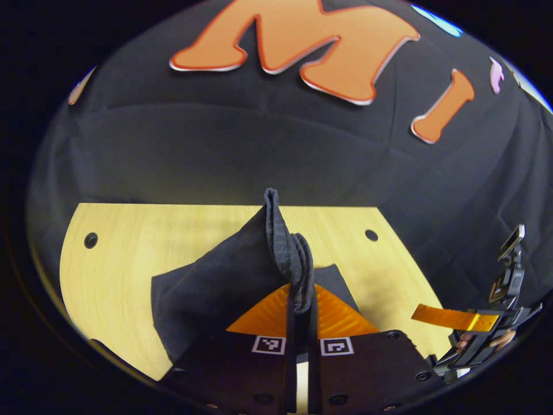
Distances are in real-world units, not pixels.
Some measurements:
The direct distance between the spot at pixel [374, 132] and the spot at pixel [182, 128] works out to 38.3 cm.
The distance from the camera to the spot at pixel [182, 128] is 27.0 cm.
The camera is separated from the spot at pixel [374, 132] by 33.0 cm.
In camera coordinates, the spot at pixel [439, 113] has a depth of 26.3 cm.
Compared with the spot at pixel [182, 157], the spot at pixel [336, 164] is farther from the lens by 9.0 cm.
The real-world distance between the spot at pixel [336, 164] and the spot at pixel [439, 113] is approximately 33.2 cm.
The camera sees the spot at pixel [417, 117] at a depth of 28.8 cm.
